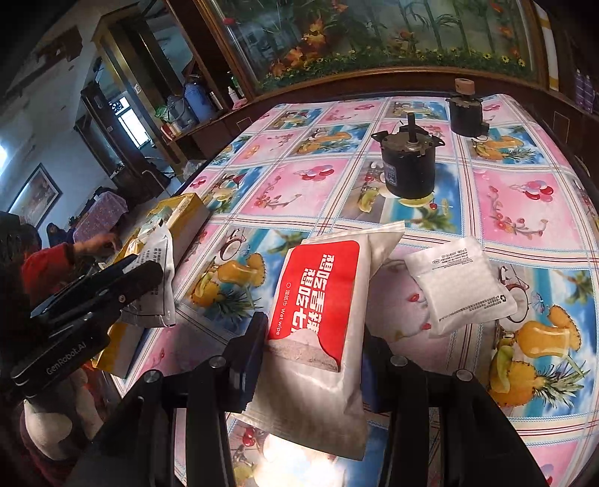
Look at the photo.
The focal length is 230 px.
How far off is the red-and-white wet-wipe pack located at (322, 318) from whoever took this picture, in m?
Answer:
About 0.099 m.
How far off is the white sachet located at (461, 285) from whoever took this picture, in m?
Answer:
About 0.140 m.
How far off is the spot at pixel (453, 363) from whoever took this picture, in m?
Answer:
About 0.121 m.
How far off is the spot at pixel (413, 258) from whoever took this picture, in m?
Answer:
About 0.176 m.
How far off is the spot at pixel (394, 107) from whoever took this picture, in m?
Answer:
About 0.398 m.
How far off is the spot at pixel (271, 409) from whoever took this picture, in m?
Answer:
About 0.088 m.
